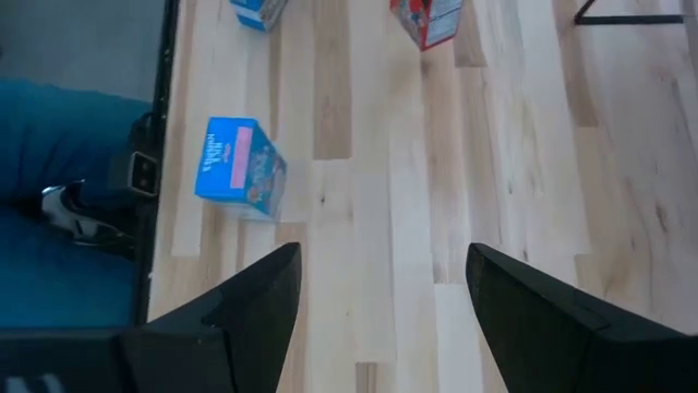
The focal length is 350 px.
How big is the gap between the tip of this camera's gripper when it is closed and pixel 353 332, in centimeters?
30.2

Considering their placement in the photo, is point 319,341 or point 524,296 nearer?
point 524,296

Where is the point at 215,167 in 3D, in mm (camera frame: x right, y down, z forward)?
(-118, -27, 301)

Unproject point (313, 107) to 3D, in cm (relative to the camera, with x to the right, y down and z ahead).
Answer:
(-5.1, -11.5, 44.3)

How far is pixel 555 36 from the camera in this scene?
17.63 inches

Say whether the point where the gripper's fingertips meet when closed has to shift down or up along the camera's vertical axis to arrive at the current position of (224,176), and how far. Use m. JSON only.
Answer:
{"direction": "up", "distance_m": 0.038}

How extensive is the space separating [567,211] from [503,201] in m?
0.073

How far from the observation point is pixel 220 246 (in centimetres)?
41.2

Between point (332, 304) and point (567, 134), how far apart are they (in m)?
0.342

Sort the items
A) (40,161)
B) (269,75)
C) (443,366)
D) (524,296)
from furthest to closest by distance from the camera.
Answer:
1. (40,161)
2. (269,75)
3. (443,366)
4. (524,296)

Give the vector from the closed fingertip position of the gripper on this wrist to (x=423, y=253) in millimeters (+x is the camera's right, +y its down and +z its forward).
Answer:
(68, 43, 289)

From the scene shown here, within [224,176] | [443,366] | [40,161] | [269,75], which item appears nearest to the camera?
[224,176]

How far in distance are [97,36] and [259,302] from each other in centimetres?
185.1

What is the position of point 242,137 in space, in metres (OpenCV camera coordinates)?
(-0.097, -0.054, 0.306)

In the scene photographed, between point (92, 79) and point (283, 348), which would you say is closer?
point (283, 348)

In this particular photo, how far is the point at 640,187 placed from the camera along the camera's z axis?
0.401m

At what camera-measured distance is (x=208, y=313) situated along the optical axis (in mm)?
62

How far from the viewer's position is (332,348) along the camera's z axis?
38.1 cm

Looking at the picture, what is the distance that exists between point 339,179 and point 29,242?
1.919 ft

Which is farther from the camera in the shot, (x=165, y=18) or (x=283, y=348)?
(x=165, y=18)

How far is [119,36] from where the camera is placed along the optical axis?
143.1 centimetres

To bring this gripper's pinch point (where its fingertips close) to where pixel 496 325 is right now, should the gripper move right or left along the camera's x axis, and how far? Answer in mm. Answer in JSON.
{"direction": "right", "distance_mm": 25}

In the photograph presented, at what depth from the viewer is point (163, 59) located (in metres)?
0.468

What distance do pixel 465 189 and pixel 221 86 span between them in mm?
333

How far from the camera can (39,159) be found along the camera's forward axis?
1.994 ft

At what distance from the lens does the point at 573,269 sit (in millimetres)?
386

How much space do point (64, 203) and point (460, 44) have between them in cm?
73.9
